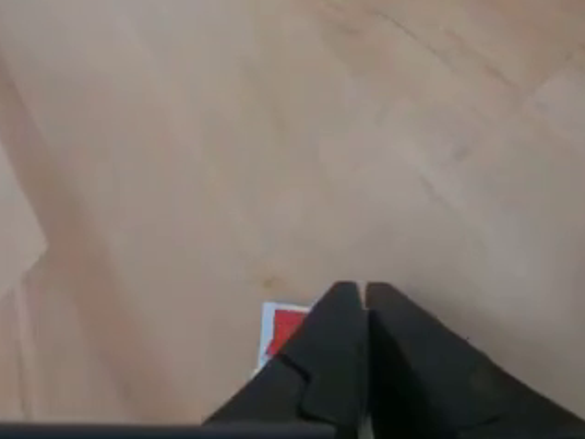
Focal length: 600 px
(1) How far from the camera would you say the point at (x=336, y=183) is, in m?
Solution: Close to 0.124m.
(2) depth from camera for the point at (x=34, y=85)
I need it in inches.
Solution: Its depth is about 7.0in.
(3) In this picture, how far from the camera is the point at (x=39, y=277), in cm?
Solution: Its depth is about 16.6cm.
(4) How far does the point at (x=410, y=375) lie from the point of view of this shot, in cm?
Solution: The camera is 7.1cm from the point at (x=410, y=375).
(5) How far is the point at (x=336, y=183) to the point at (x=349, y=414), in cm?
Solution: It's about 6.7cm.
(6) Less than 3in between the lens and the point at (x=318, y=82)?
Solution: no
